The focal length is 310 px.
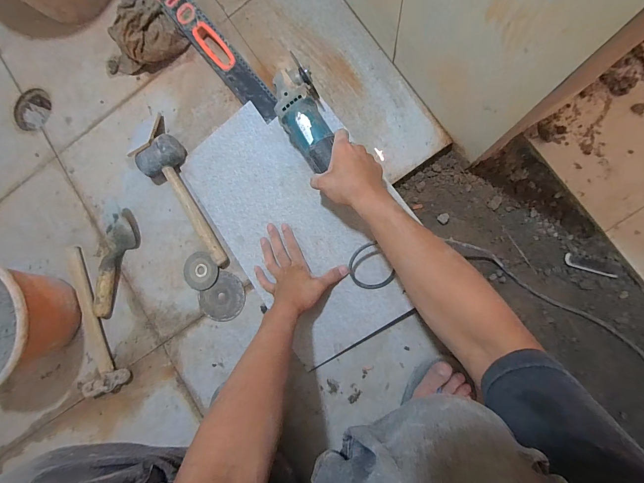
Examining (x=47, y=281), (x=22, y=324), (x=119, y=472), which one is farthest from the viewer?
(x=47, y=281)

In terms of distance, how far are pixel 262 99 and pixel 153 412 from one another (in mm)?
683

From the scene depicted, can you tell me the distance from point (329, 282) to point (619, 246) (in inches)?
19.81

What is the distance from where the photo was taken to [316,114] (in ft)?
1.634

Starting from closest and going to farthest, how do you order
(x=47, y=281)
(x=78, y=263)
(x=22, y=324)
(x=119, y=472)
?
1. (x=119, y=472)
2. (x=22, y=324)
3. (x=47, y=281)
4. (x=78, y=263)

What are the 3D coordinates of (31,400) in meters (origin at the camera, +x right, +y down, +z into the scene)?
(-0.681, 0.373, 0.721)

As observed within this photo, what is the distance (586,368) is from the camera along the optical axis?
0.551 meters

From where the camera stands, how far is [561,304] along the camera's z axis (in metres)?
0.568

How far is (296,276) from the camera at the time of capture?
21.39 inches

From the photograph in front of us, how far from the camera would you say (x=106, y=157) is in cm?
68.8

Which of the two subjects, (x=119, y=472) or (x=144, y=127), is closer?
(x=119, y=472)

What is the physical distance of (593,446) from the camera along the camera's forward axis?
0.217 m

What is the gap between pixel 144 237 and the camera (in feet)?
2.194

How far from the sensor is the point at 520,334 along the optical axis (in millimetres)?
312

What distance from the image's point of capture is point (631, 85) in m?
0.533

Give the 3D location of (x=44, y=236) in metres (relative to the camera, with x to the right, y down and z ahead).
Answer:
(-0.650, -0.012, 0.719)

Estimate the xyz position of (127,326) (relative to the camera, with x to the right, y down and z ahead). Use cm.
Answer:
(-42.2, 18.4, 66.7)

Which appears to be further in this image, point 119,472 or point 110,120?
point 110,120

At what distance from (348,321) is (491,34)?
0.463 meters

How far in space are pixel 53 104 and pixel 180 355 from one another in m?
0.666

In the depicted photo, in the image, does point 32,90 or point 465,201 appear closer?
point 465,201

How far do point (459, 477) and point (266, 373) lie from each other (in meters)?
0.264

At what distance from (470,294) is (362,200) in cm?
18.1
